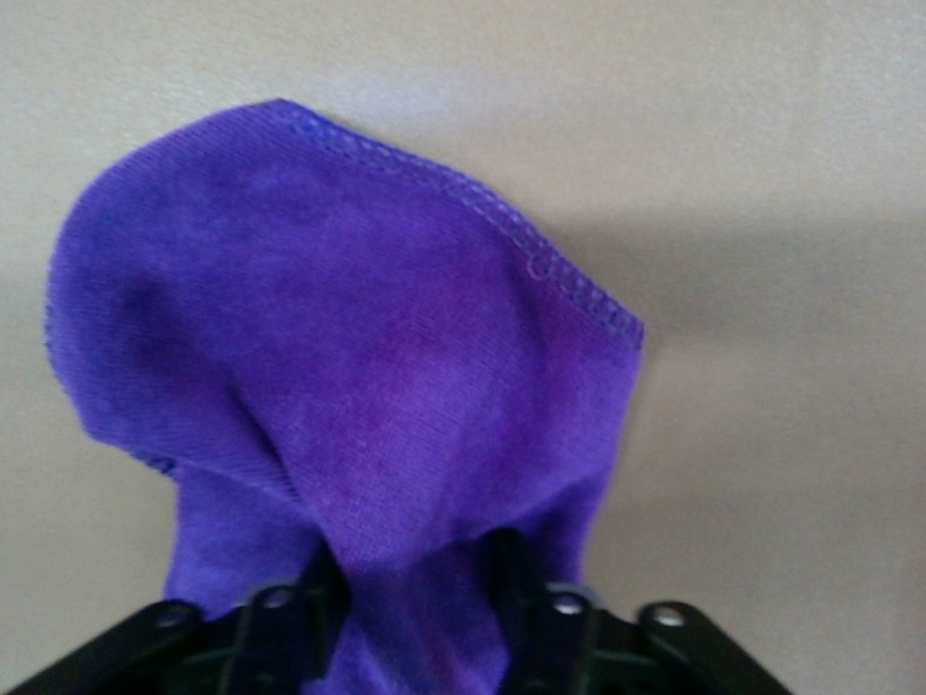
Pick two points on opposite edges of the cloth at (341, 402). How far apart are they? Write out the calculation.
True span ≈ 14.4 cm
Opposite edges: (69, 215), (580, 566)
Span in the image = sqrt((580 - 69)^2 + (566 - 215)^2) = 620 px
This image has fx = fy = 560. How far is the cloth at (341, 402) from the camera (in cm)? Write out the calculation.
Distance from the camera = focal length * true span / span in the image = 560 * 14.4 / 620 = 13.0 cm
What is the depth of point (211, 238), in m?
0.12
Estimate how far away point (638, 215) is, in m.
0.13
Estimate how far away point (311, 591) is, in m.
0.12
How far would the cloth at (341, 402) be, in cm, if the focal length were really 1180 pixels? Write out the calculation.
Distance from the camera = focal length * true span / span in the image = 1180 * 14.4 / 620 = 27.4 cm
